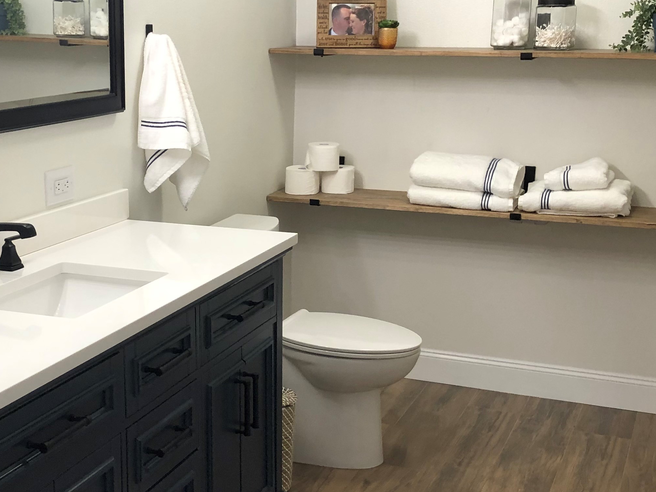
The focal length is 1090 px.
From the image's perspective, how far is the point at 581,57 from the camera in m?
3.69

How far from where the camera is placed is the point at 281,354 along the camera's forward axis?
2829 mm

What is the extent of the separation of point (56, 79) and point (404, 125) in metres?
1.76

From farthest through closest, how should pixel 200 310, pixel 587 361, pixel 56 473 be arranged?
pixel 587 361, pixel 200 310, pixel 56 473

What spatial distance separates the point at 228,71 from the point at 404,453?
1.40 metres

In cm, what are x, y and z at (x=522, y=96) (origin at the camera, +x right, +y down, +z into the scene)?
(69, -53, 396)

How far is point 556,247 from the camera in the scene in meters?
4.05

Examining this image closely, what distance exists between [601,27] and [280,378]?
5.91 feet

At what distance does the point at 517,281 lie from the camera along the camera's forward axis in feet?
13.5

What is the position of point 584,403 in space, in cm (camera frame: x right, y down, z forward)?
(95, 59, 411)

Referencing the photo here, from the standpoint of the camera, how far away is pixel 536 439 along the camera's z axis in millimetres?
3743

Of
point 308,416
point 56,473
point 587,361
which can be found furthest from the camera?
point 587,361

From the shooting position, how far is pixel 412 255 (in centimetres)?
425

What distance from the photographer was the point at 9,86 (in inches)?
97.3

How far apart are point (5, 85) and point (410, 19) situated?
1.95 meters

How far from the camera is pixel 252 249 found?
103 inches

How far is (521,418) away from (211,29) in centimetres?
175

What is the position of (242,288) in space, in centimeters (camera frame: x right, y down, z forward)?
(-20, 10, 252)

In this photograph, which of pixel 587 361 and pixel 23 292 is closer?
pixel 23 292

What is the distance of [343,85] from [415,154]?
38cm

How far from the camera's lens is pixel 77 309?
2.43 metres

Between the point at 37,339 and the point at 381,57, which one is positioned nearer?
the point at 37,339

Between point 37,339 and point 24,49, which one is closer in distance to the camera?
point 37,339
